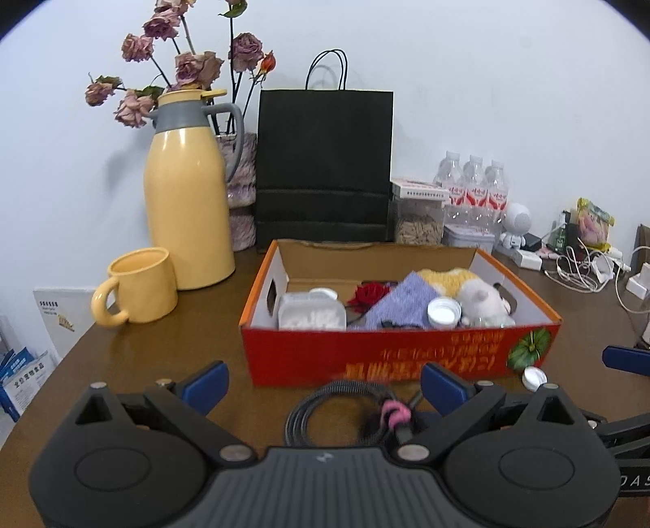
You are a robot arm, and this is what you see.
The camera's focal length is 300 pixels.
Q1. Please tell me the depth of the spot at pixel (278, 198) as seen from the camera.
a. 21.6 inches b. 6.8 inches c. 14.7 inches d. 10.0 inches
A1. a

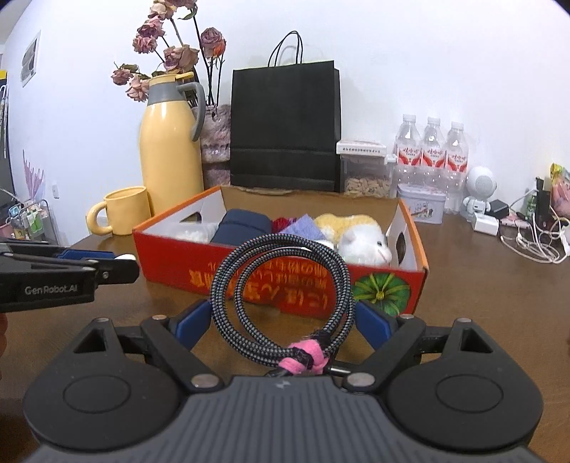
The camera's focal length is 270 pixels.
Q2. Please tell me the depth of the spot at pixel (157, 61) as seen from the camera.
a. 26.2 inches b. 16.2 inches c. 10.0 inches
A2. a

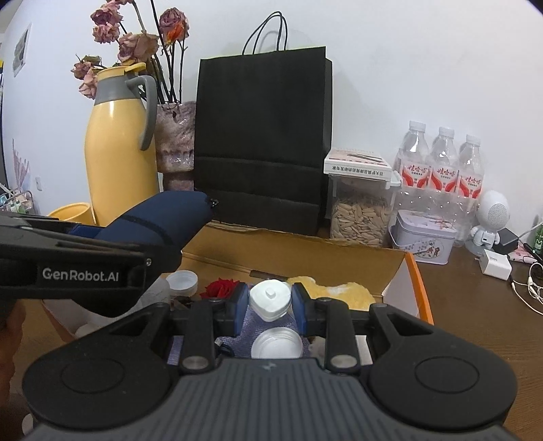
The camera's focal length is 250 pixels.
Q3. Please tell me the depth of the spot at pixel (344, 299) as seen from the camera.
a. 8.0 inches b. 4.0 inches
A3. a

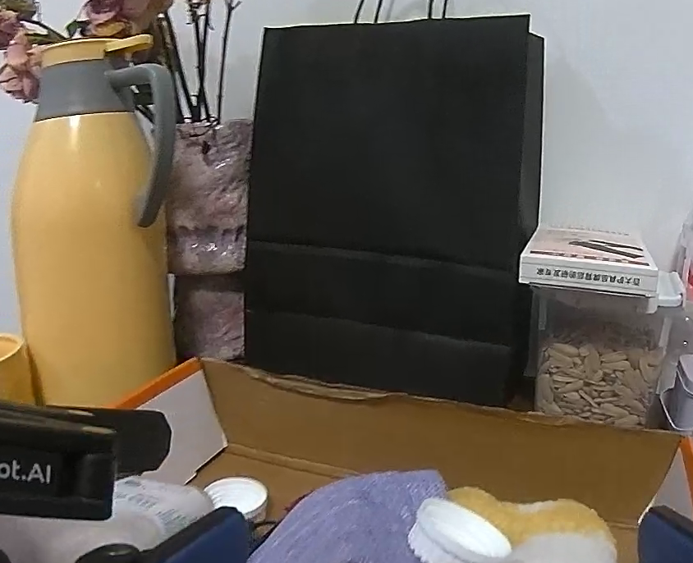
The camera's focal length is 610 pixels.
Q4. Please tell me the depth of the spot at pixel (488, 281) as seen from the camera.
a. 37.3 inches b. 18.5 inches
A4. b

